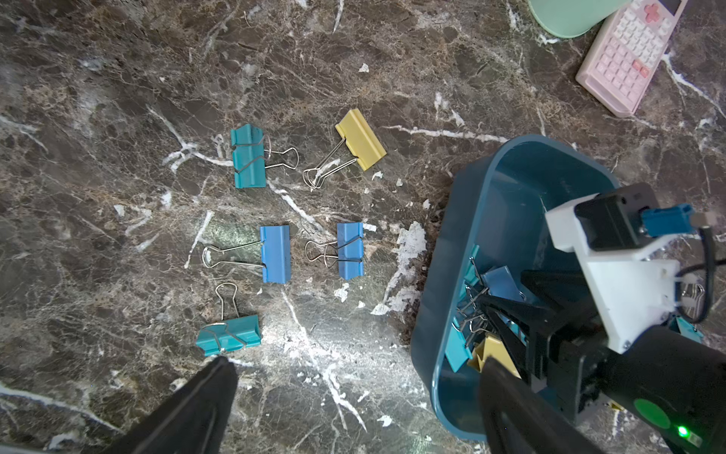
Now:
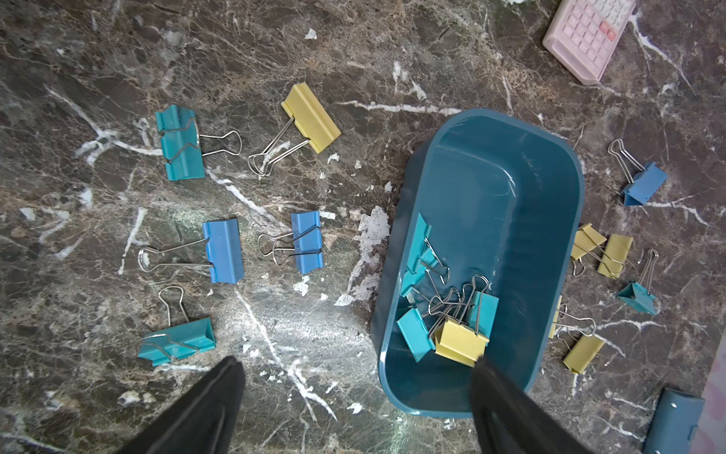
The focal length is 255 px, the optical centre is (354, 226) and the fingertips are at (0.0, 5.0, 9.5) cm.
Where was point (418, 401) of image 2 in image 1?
[465, 424]
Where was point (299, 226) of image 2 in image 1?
[345, 235]
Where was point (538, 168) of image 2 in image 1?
[575, 194]
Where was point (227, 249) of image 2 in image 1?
[279, 252]
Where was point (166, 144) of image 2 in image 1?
[236, 157]
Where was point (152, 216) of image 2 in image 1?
[217, 218]
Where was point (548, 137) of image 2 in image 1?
[593, 165]
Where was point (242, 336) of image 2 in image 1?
[285, 336]
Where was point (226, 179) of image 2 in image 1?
[283, 190]
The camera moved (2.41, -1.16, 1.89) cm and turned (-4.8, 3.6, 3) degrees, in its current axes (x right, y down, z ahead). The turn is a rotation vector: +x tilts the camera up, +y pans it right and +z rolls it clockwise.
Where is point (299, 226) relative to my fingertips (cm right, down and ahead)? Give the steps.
Match in image 1: (345, 235)
Lens distortion: small
With the camera's turn undone = (345, 235) rotated by (4.8, -3.6, -3) degrees = (329, 215)
Shift in x = 329 - 299 = 30 px
Pixels from centre = 329 - 354 = -25 px
Depth = (focal length * move right - pixels from centre * move ahead) / shift = (255 * 2.41 - (-25) * 1.89) / 30 = (614.55 - (-47.25)) / 30 = 661.8 / 30 = 22.1 cm
Right of the camera = (x - centre x) * depth / focal length = (299 - 354) * 22.1 / 255 = -4.8 cm
Down from the camera = (y - centre y) * depth / focal length = (226 - 226) * 22.1 / 255 = 0.0 cm
From the fingertips = (right, down, depth) - fingertips = (-4.8, 0.0, 22.1) - (0.0, 5.0, 9.5) = (-4.8, -5.0, 12.6) cm
Between the fingers? no
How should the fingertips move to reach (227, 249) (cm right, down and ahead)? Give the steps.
Match in image 1: (279, 252)
Lens distortion: small
With the camera's turn undone = (279, 252) rotated by (4.8, -3.6, -3) degrees = (263, 235)
Shift in x = 263 - 227 = 36 px
Pixels from centre = 263 - 354 = -91 px
Depth = (focal length * move right - pixels from centre * move ahead) / shift = (255 * 2.41 - (-91) * 1.89) / 36 = (614.55 - (-171.99)) / 36 = 786.54 / 36 = 21.8 cm
Right of the camera ≈ -10.9 cm
Down from the camera ≈ 1.8 cm
From the fingertips = (right, down, depth) - fingertips = (-10.9, 1.8, 21.8) - (0.0, 5.0, 9.5) = (-10.9, -3.2, 12.3) cm
Between the fingers? no
